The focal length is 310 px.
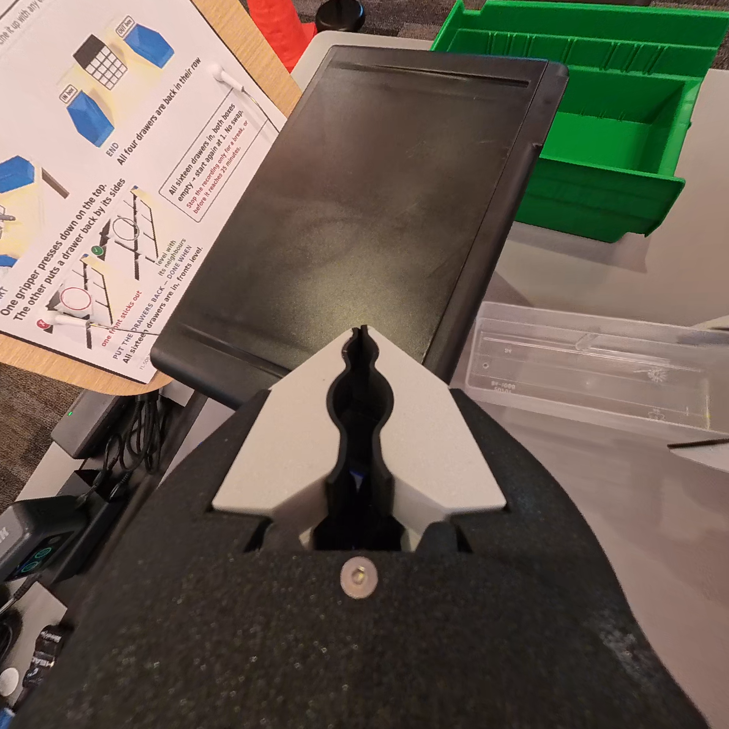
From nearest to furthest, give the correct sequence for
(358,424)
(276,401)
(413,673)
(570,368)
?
(413,673)
(276,401)
(358,424)
(570,368)

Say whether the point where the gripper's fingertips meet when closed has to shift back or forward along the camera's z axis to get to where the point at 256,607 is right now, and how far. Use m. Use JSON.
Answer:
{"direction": "back", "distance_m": 0.106}

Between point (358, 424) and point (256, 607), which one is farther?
point (358, 424)

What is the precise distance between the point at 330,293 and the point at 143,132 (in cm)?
21.7

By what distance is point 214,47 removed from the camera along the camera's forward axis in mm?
254

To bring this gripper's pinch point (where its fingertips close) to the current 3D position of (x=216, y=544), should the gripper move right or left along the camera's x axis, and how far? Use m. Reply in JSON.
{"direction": "left", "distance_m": 0.028}

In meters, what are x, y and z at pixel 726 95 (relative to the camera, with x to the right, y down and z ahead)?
(0.462, -0.343, 0.390)

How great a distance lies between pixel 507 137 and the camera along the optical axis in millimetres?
170

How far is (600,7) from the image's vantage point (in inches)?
13.07

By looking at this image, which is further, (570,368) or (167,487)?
(570,368)

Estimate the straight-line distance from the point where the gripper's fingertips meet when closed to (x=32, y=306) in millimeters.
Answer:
239

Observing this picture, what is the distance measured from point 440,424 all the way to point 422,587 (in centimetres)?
4.2

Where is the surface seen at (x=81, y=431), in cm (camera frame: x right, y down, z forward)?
(-36.2, 8.5, 39.0)

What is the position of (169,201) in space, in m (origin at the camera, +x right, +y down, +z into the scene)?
(-0.160, -0.134, 0.252)

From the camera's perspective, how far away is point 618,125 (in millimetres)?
401

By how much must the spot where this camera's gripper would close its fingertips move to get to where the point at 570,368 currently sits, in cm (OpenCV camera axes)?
(12.4, 1.7, 3.2)

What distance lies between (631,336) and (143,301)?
345 mm

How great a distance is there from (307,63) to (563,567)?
760 millimetres

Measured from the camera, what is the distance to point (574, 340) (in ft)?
0.609

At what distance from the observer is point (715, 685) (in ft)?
0.824

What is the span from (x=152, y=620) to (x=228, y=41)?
1.276ft

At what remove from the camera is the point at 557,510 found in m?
0.064

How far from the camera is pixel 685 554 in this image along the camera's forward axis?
0.277 meters

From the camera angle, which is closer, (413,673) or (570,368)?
(413,673)

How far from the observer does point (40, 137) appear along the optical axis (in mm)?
200

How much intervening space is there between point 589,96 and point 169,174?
1.668 ft

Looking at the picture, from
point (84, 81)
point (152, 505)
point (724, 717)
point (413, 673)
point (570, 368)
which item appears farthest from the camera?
point (724, 717)
